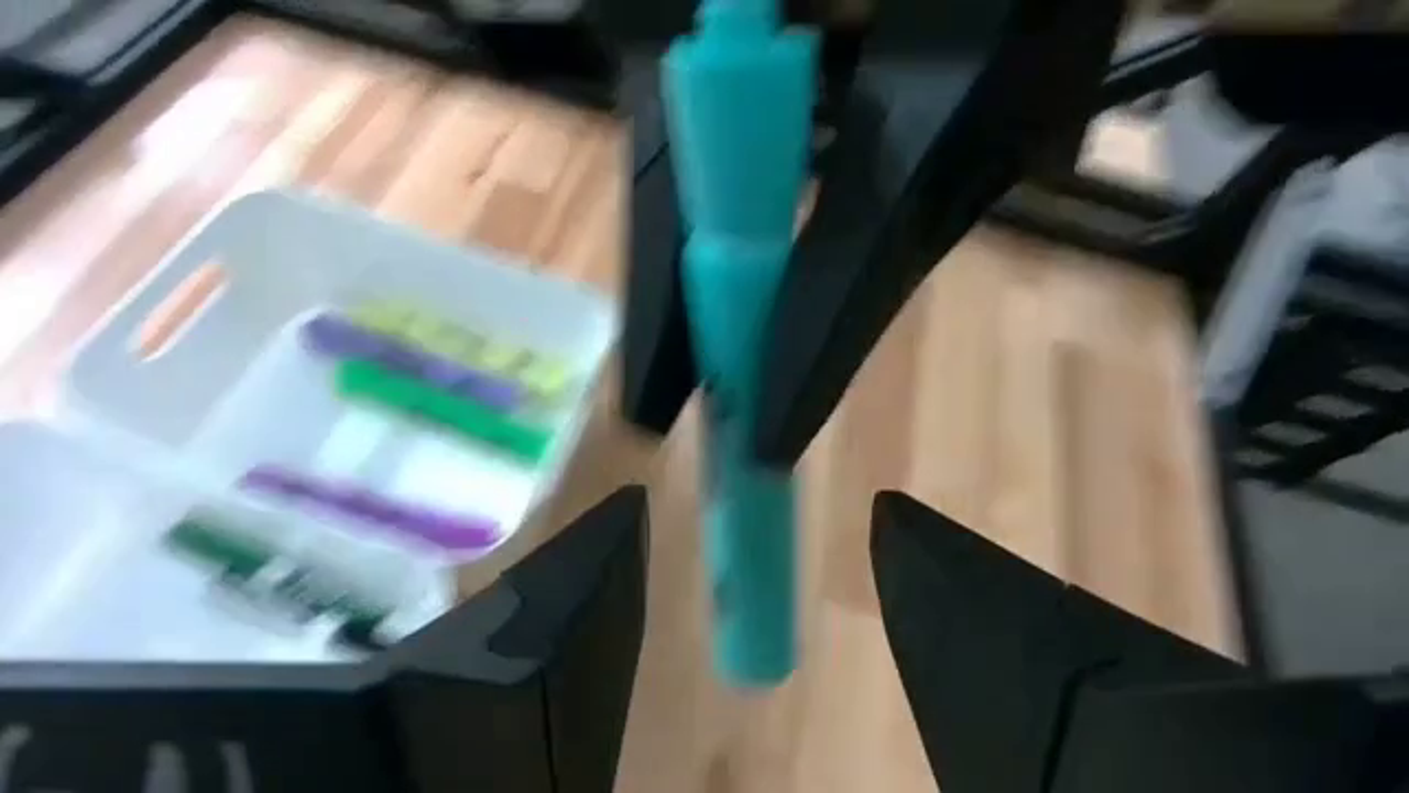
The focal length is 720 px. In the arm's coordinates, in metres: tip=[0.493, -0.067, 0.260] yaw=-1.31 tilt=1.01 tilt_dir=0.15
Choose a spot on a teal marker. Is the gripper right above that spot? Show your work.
Teal marker: pixel (740, 67)
Going straight down, the gripper lands at: (770, 535)
Offset right in the image ≈ -0.016 m
Offset up in the image ≈ 0.029 m
Image right, in the arm's axes = (cos(yaw), sin(yaw)) = (cos(-1.31), sin(-1.31)) = (0.258, -0.966)
Image up, in the arm's axes = (-sin(yaw), cos(yaw)) = (0.966, 0.258)
Move = offset right × image right + offset up × image up = -0.016 × (0.258, -0.966) + 0.029 × (0.966, 0.258) = (0.024, 0.023) m
New position = tip + move = (0.493, -0.067) + (0.024, 0.023) = (0.517, -0.044) m
Length of the move = √(0.024² + 0.023²) = 0.033 m
Lined up (within 0.02 m)? 0.033 ≥ 0.02, so no
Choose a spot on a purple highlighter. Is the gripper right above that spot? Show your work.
Purple highlighter: pixel (335, 333)
Going straight down, the gripper lands at: (770, 535)
Offset right in the image ≈ -0.174 m
Offset up in the image ≈ 0.202 m
Image right, in the arm's axes = (cos(yaw), sin(yaw)) = (cos(-1.31), sin(-1.31)) = (0.258, -0.966)
Image up, in the arm's axes = (-sin(yaw), cos(yaw)) = (0.966, 0.258)
Move = offset right × image right + offset up × image up = -0.174 × (0.258, -0.966) + 0.202 × (0.966, 0.258) = (0.150, 0.220) m
New position = tip + move = (0.493, -0.067) + (0.150, 0.220) = (0.643, 0.153) m
Length of the move = √(0.150² + 0.220²) = 0.266 m
Lined up (within 0.02 m)? 0.266 ≥ 0.02, so no
